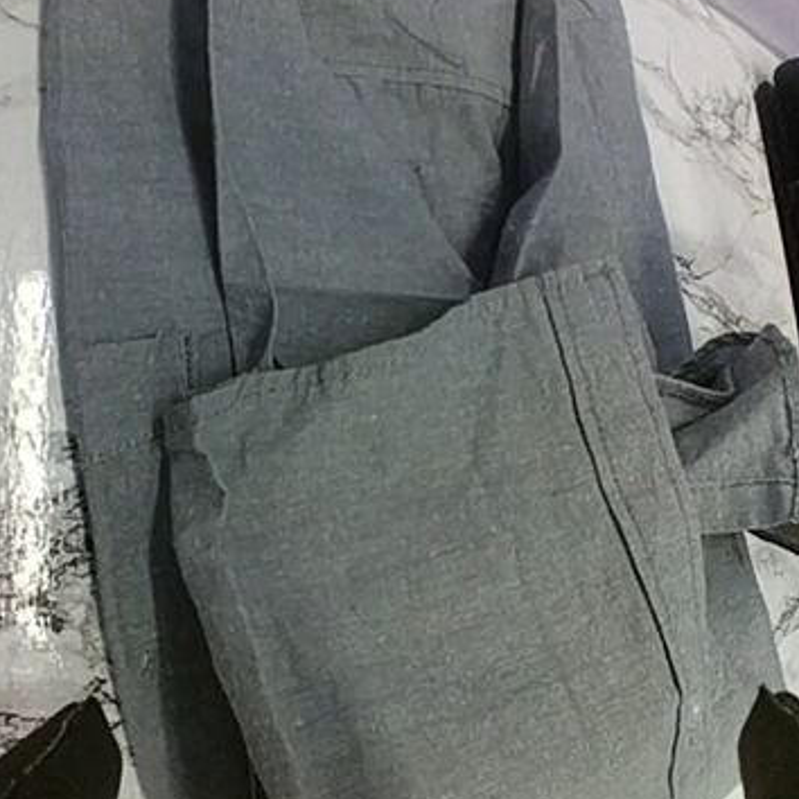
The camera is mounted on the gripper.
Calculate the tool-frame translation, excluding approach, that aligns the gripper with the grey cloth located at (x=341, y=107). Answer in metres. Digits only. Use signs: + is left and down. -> [0.026, -0.064]
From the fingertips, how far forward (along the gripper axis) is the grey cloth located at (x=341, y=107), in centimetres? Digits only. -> 16.7
